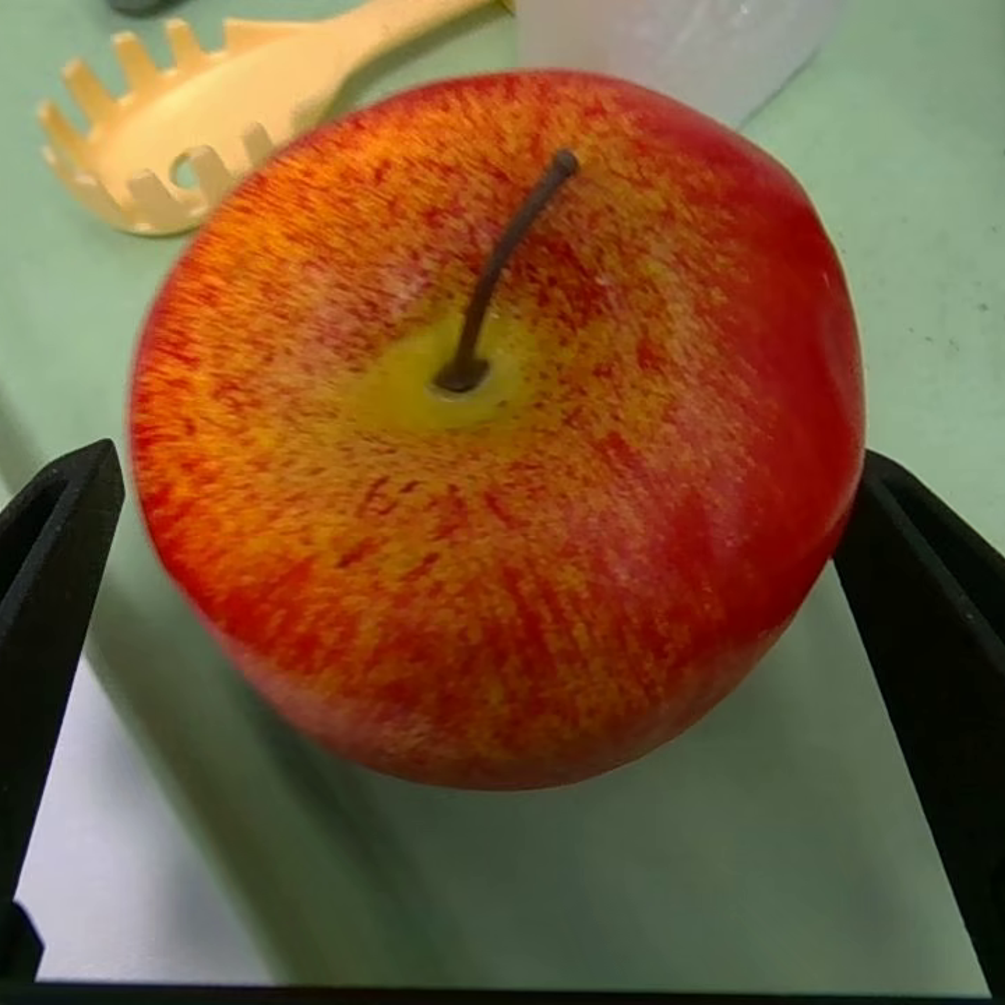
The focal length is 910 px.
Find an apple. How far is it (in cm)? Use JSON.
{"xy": [499, 371], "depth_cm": 8.6}
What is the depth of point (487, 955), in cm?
12.9
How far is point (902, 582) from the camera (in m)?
0.103
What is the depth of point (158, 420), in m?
0.093
